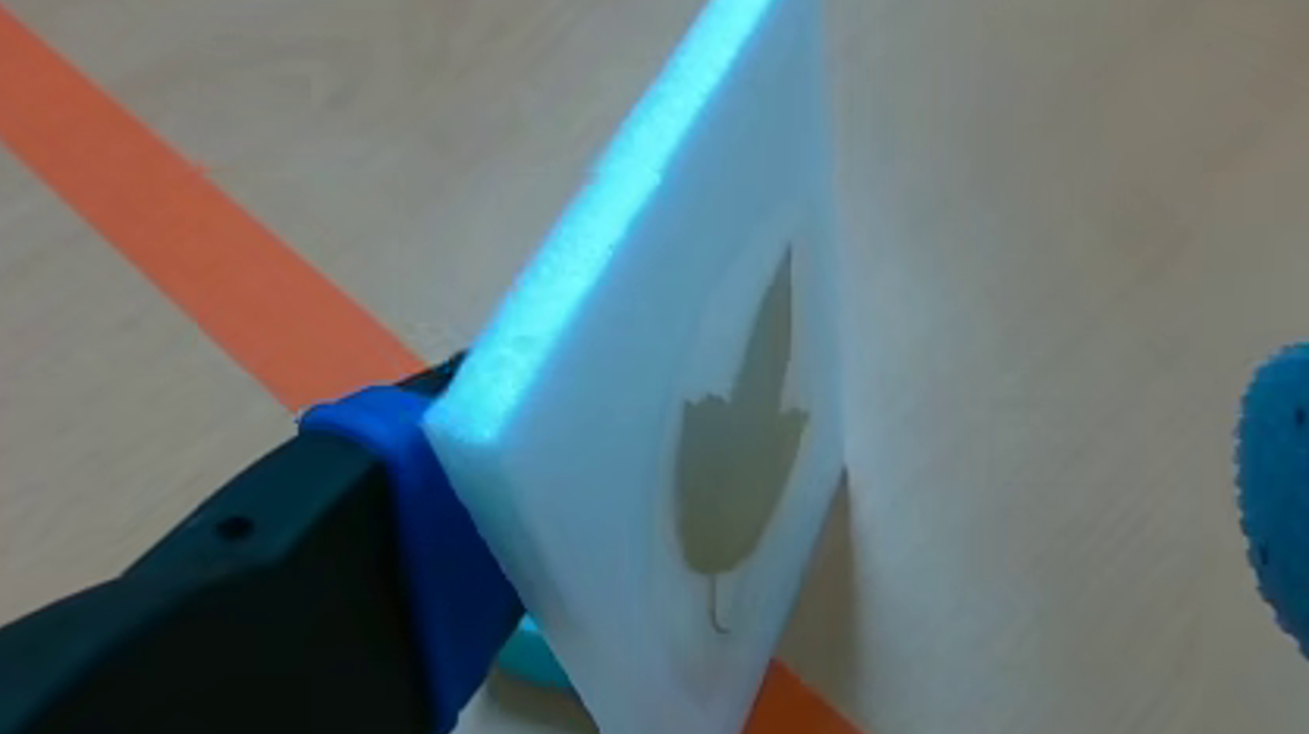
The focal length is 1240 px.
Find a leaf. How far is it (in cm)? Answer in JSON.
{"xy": [742, 440], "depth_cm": 13.2}
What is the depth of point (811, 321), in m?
0.148
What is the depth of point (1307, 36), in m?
0.242
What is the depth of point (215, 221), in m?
0.218
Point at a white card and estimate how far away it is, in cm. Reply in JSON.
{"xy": [635, 431], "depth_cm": 10.3}
